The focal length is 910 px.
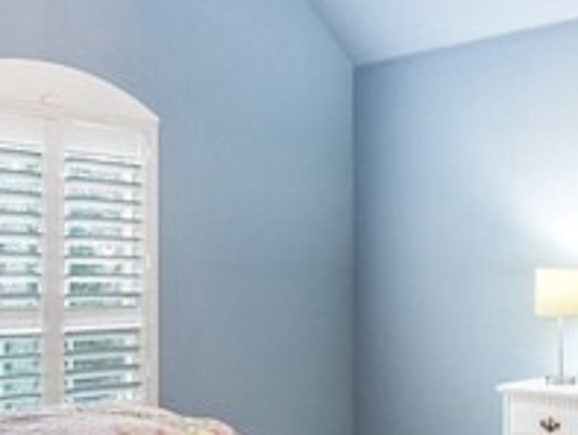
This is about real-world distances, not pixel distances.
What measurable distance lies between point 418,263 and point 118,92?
5.58 ft

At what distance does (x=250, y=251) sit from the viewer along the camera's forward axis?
475 cm

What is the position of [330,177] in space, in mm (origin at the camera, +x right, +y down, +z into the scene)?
(248, -213, 5108)

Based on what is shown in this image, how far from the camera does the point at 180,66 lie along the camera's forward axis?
179 inches

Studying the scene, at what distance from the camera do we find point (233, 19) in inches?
187

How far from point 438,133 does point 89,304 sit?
191 centimetres

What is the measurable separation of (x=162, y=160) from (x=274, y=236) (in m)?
0.72

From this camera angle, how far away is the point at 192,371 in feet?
14.8

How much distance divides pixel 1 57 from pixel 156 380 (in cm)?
152

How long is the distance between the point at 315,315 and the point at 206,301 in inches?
27.0

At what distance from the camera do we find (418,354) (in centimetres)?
482

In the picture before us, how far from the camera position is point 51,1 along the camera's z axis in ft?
13.7

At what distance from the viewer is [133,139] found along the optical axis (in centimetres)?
435

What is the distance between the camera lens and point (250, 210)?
4.76 meters

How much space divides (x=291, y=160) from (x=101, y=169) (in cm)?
108

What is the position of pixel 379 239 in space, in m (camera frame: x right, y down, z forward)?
(0.52, 0.12, 5.08)

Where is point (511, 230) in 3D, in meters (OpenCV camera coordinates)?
(1.10, 0.06, 4.41)

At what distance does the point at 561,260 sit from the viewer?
164 inches

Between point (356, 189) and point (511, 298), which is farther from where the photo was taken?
point (356, 189)
